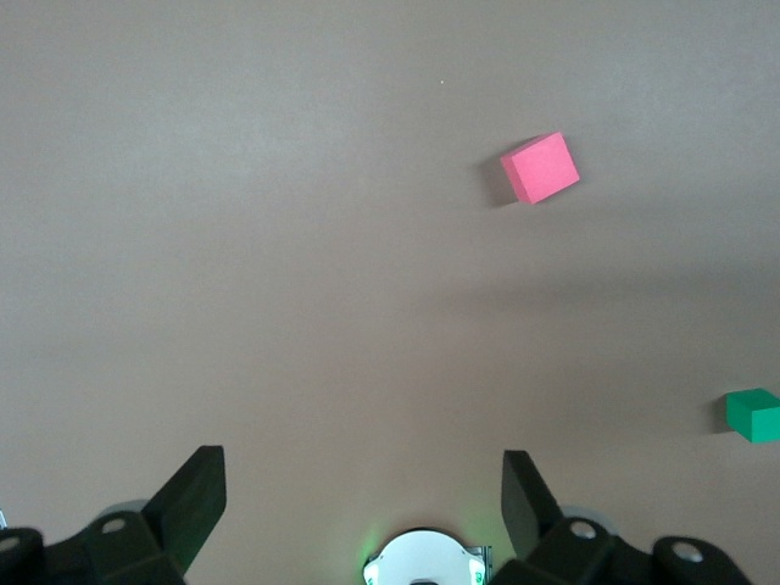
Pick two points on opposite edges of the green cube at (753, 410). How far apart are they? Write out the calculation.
Actual size ≈ 7.3 cm
Endpoints: (753, 389), (753, 441)
Apparent size = 441 - 389 = 52 px
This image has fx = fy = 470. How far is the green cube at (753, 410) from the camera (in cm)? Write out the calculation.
Depth = focal length × actual size / apparent size = 470 × 7.3 / 52 = 66.0 cm
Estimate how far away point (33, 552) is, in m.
0.097
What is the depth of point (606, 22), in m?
0.539
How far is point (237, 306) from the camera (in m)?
0.635
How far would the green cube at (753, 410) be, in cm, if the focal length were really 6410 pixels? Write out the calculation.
Depth = focal length × actual size / apparent size = 6410 × 7.3 / 52 = 899.9 cm
